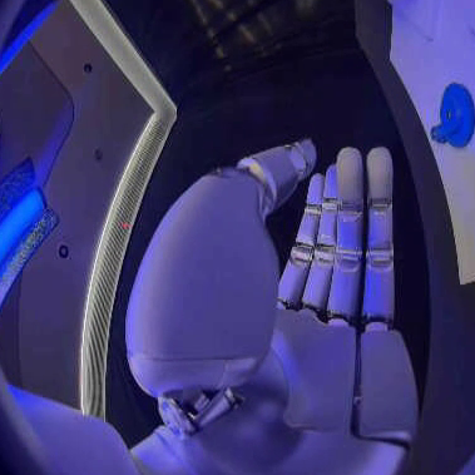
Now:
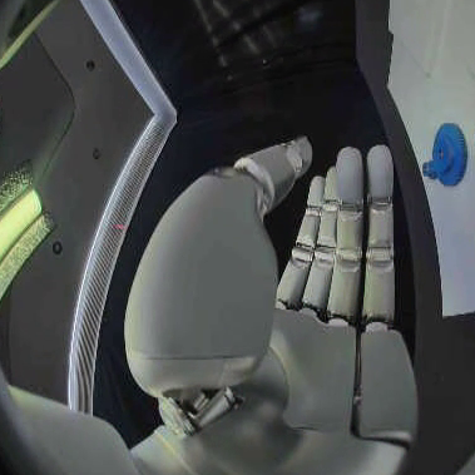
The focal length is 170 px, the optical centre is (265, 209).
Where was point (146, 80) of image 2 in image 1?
[144, 79]
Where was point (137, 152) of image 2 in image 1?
[138, 151]
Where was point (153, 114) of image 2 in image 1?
[153, 112]
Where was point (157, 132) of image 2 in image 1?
[157, 129]
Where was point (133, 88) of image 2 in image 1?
[131, 88]
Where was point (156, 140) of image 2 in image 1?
[157, 138]
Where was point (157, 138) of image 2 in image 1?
[158, 135]
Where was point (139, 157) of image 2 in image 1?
[141, 156]
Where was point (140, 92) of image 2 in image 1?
[139, 91]
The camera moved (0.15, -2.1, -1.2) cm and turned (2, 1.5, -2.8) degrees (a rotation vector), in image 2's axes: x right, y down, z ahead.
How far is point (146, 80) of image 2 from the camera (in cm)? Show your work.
In image 1: (144, 79)
Lens distortion: too large to triangulate
Estimated depth: about 136.3 cm
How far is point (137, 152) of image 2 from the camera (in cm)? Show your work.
In image 1: (138, 151)
Lens distortion: too large to triangulate
Estimated depth: about 138.3 cm
